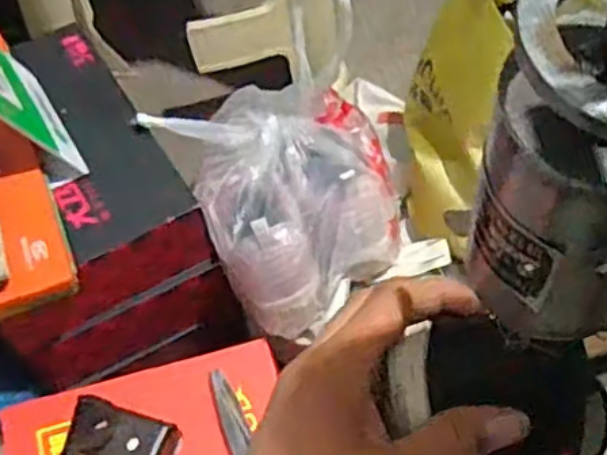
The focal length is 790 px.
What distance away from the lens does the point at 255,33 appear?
2.705 ft

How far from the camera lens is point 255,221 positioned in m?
0.62

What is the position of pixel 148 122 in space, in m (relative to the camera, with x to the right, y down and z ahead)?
(-0.115, -0.077, 0.641)

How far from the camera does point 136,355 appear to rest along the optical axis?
27.46 inches

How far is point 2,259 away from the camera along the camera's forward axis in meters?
0.54

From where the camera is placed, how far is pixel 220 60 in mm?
831

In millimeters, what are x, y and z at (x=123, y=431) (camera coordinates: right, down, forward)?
(-132, 154, 595)

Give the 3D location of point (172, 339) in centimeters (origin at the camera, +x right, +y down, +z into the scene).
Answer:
(-11.3, 10.1, 71.2)

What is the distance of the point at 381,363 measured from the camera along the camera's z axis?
0.32 metres

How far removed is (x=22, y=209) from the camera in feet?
1.90

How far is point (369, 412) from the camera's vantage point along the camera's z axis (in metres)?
0.30

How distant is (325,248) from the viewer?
2.155ft
